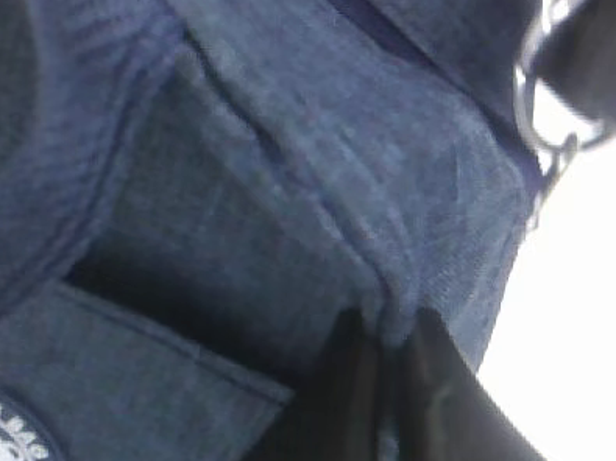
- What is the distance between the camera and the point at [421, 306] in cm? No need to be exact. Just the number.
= 11
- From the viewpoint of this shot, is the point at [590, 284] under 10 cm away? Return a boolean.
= false
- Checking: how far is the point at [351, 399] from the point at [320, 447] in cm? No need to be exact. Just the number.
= 1
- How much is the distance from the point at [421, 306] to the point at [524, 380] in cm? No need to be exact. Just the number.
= 19
